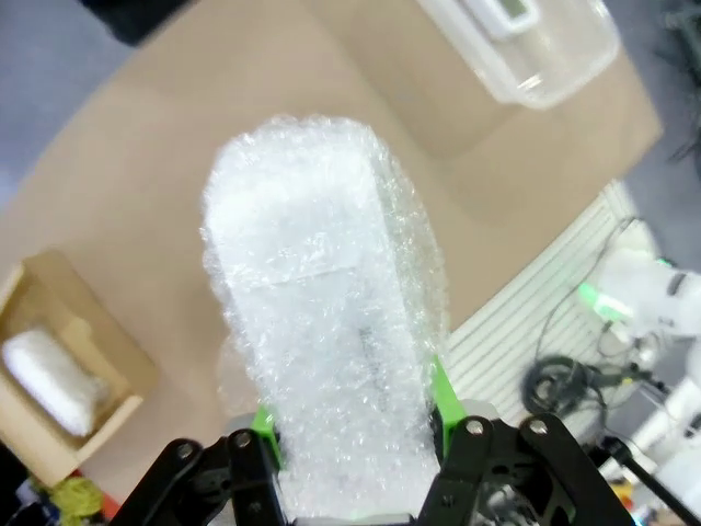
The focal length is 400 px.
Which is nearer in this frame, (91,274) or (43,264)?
(43,264)

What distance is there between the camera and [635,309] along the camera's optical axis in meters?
0.630

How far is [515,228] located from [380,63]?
0.297 meters

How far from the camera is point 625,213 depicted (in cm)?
71.3

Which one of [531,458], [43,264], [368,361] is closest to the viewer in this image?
[531,458]

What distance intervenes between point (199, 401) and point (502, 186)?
534 mm

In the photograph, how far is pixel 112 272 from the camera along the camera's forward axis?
0.480m

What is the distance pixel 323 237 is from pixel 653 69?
2.211 m

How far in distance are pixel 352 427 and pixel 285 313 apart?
42 millimetres

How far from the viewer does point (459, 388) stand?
2.432ft

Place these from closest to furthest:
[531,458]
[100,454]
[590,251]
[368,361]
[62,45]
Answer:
[531,458] < [368,361] < [100,454] < [590,251] < [62,45]

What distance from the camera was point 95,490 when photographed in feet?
4.043

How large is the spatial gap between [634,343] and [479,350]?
0.447 meters

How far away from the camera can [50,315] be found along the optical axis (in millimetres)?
472

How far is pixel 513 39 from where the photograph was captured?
0.480m

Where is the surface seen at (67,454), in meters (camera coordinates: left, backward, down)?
(0.421, -0.431, 0.271)

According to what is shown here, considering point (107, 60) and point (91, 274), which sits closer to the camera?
point (91, 274)

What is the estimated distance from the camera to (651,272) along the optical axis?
60.9 cm

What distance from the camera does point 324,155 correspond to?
98mm

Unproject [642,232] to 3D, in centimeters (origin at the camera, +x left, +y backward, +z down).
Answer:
(-63.8, -71.7, -8.1)

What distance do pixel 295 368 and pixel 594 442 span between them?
1.069m

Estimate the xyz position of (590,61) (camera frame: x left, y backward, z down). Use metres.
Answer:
(-0.319, -0.417, -0.280)

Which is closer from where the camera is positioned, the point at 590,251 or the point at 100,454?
the point at 100,454
